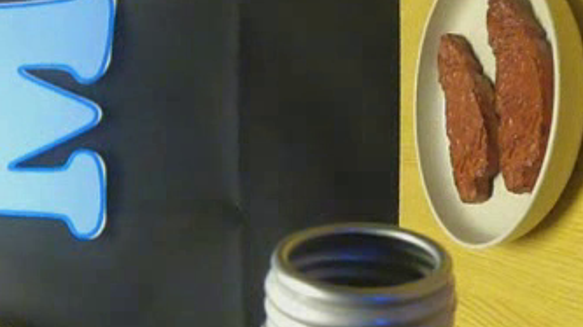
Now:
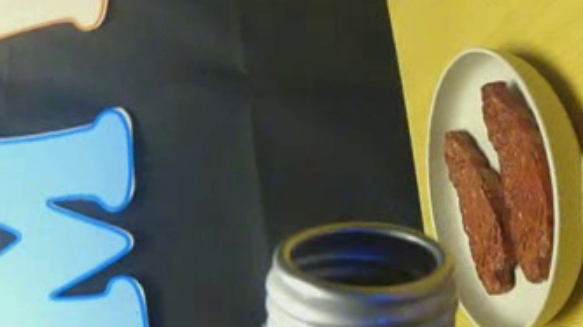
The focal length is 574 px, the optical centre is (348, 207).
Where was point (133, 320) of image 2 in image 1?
[91, 197]
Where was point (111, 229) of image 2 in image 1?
[80, 101]
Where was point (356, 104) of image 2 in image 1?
[349, 2]
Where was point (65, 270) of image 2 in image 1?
[27, 140]
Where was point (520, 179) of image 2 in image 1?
[517, 85]
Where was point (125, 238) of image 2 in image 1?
[93, 111]
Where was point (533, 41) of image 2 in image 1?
out of view
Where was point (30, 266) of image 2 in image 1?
out of view
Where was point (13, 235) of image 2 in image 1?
out of view
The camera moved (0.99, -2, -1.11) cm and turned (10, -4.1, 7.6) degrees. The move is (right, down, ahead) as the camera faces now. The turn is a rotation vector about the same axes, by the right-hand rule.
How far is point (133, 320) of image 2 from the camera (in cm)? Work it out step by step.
In image 1: (91, 197)
Lens distortion: too large to triangulate
Estimated depth: about 60.9 cm
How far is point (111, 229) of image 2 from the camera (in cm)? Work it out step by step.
In image 1: (80, 101)
Lens distortion: too large to triangulate
Estimated depth: about 62.8 cm
